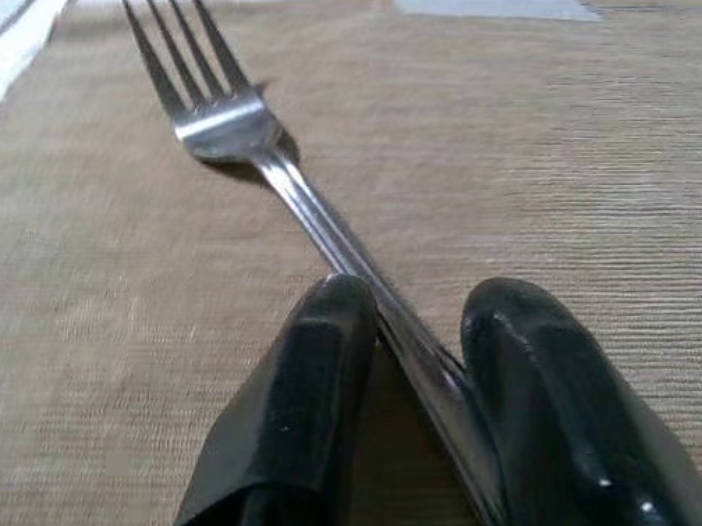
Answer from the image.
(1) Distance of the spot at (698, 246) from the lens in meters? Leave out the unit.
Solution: 0.118
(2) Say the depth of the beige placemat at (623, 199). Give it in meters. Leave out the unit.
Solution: 0.129
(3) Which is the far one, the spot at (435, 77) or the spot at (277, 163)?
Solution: spot at (435, 77)
